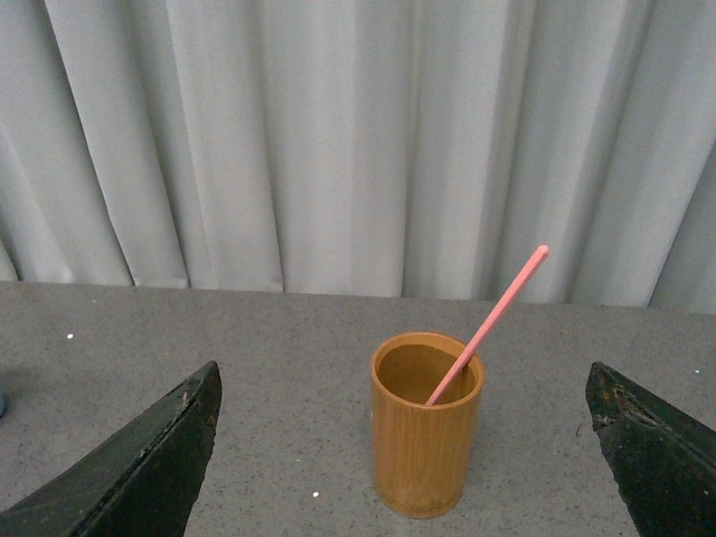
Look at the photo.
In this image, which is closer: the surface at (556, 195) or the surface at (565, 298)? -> the surface at (556, 195)
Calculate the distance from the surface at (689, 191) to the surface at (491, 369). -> 33.4 centimetres
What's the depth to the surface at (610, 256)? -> 63.7 centimetres
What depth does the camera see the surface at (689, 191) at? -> 54.5 centimetres
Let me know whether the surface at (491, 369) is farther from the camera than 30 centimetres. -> yes
